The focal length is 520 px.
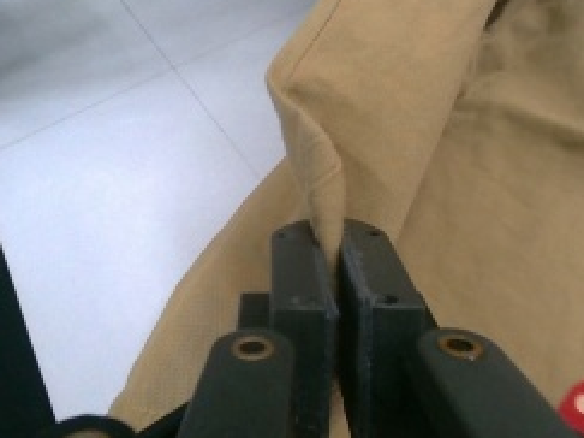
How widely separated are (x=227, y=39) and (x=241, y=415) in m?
0.26

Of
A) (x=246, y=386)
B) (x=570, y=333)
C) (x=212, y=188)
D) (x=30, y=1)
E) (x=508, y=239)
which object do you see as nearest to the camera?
(x=246, y=386)

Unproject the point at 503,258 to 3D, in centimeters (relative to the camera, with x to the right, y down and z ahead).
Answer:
(7.5, 1.4, 18.9)

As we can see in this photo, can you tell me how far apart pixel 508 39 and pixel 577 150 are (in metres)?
0.07

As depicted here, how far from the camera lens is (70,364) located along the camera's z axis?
186 millimetres

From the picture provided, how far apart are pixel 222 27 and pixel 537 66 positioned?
0.16 m

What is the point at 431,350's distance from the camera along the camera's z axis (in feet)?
0.23

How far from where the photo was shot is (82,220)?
223 mm

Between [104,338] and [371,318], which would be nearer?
[371,318]

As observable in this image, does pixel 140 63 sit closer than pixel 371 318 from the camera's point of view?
No

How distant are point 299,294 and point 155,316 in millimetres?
127

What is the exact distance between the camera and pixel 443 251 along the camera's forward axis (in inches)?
7.62

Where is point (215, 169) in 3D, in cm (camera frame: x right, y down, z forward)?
(-3.4, -2.2, 23.3)

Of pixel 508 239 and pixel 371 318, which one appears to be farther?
pixel 508 239

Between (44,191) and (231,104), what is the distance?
9.6cm

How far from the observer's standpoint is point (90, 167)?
24.0 centimetres

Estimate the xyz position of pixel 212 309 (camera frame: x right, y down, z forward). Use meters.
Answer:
(-0.026, 0.030, 0.172)

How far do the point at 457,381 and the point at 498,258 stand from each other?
13.6cm

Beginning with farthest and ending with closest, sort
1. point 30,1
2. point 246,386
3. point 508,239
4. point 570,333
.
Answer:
1. point 30,1
2. point 508,239
3. point 570,333
4. point 246,386

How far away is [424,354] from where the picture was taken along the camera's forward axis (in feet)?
0.23

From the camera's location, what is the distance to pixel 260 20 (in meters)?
0.29

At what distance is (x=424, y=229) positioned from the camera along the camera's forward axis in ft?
0.65

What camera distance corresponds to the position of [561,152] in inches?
8.17
